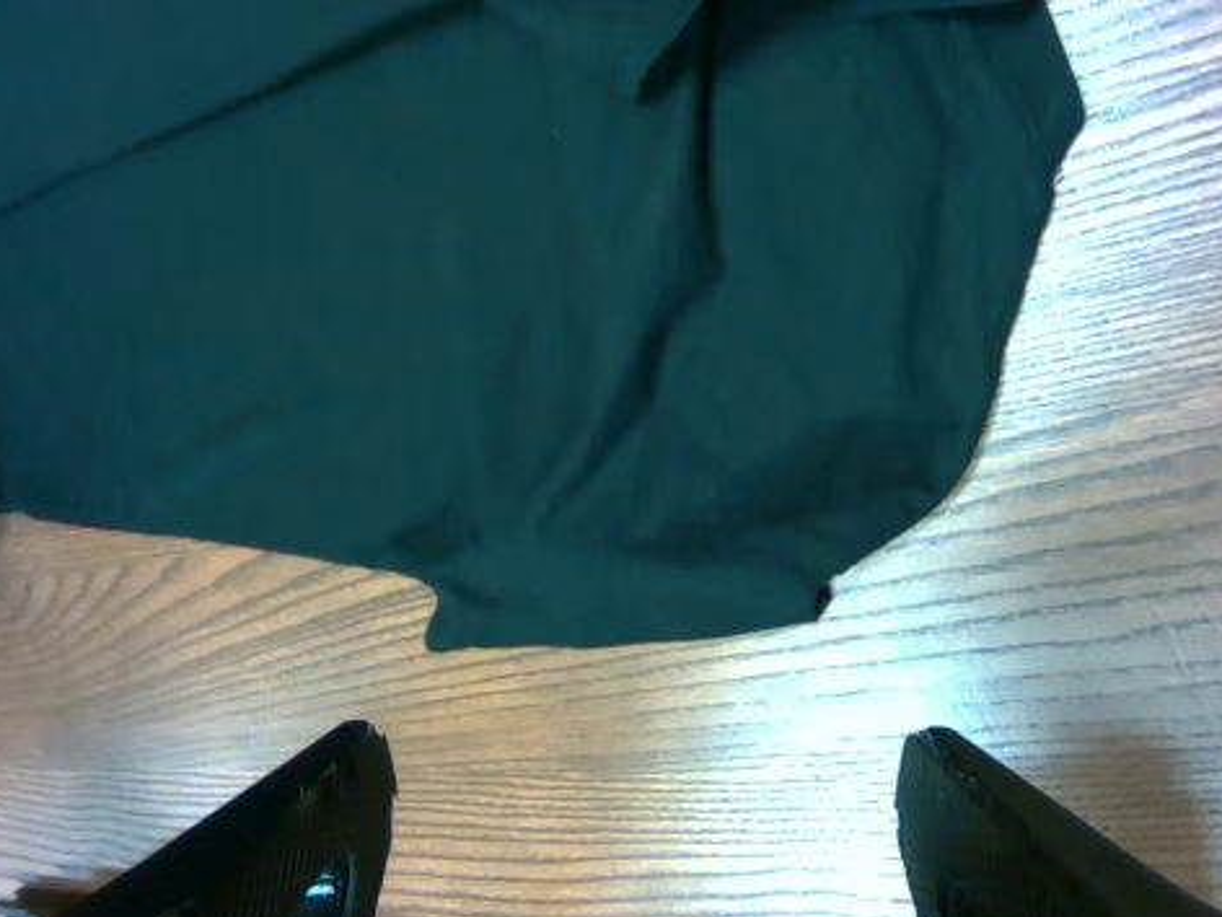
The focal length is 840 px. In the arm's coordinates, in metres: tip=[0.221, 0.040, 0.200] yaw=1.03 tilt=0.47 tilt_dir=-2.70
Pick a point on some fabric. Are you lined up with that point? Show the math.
Fabric: at (490, 296)
Where the gripper would land: (876, 478)
Offset right in the image: about -0.158 m
Offset up in the image: about 0.058 m
Image right, in the arm's axes = (cos(yaw), sin(yaw)) = (cos(1.03), sin(1.03)) = (0.515, 0.857)
Image up, in the arm's axes = (-sin(yaw), cos(yaw)) = (-0.857, 0.515)
Move = offset right * image right + offset up * image up = -0.158 * (0.515, 0.857) + 0.058 * (-0.857, 0.515) = (-0.131, -0.106) m
Goal = tip + move = (0.221, 0.040) + (-0.131, -0.106) = (0.090, -0.066) m
Length of the move = sqrt((-0.131)^2 + (-0.106)^2) = 0.169 m
Lined up (within 0.02 m)? 0.169 >= 0.02, so no
